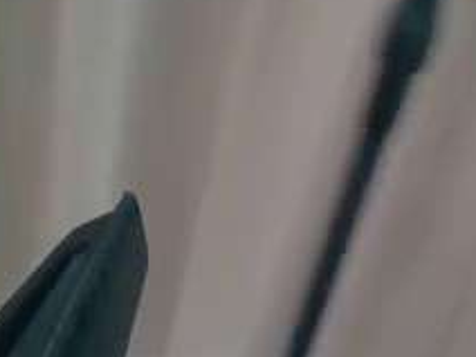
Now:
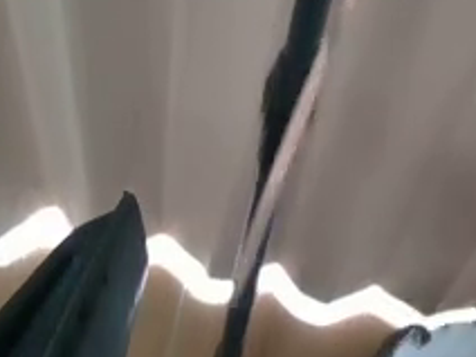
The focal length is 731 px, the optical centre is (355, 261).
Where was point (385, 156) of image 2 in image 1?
[414, 294]
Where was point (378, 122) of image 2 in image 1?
[410, 251]
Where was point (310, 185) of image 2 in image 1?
[333, 330]
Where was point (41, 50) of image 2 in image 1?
[84, 152]
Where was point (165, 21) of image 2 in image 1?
[215, 122]
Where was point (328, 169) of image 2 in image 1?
[354, 310]
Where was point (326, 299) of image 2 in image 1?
out of view
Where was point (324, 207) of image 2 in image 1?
out of view
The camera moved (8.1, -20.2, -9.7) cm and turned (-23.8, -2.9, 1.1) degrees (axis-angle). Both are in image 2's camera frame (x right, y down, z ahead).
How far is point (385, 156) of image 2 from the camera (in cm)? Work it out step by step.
Match in image 1: (414, 294)
Lens distortion: small
Corrected for the turn = (414, 294) rotated by (23.8, 2.9, -1.1) degrees = (455, -25)
Disparity in y = -25 - 156 = -181 px
Pixels from centre = -25 - 261 = -286 px
Depth = (focal length · move down - pixels from centre · move ahead) / disparity = (731 · (-20.2) - (-286) · (-9.7)) / (-181) = (-14766.2 - 2774.2) / (-181) = -17540.4 / (-181) = 96.9 cm
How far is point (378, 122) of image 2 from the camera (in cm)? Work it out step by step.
Match in image 1: (410, 251)
Lens distortion: small
Corrected for the turn = (410, 251) rotated by (23.8, 2.9, -1.1) degrees = (452, -76)
Disparity in y = -76 - 122 = -198 px
Pixels from centre = -76 - 261 = -337 px
Depth = (focal length · move down - pixels from centre · move ahead) / disparity = (731 · (-20.2) - (-337) · (-9.7)) / (-198) = (-14766.2 - 3268.9) / (-198) = -18035.1 / (-198) = 91.1 cm
